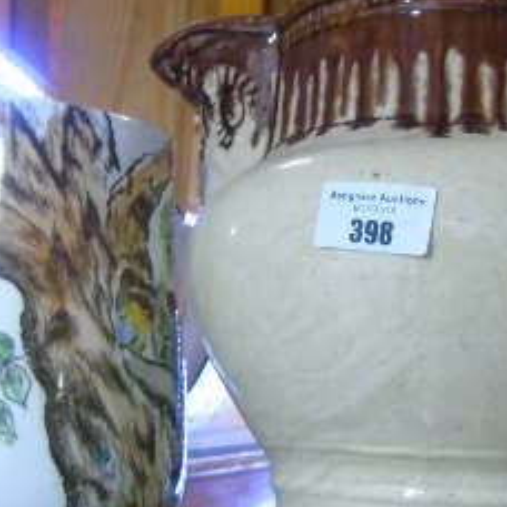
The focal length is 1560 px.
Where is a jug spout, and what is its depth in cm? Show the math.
Position in the image: (225, 90)
Endpoints: (219, 18), (232, 176)
Size in pixels = sqrt((232 - 219)^2 + (176 - 18)^2) = 159 px
Physical size ≈ 5.7 cm
Distance = focal length * physical size / size in pixels = 1560 * 5.7 / 159 = 55.9 cm
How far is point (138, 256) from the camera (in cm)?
55.1
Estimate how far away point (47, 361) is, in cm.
51.4
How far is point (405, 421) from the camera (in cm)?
48.4
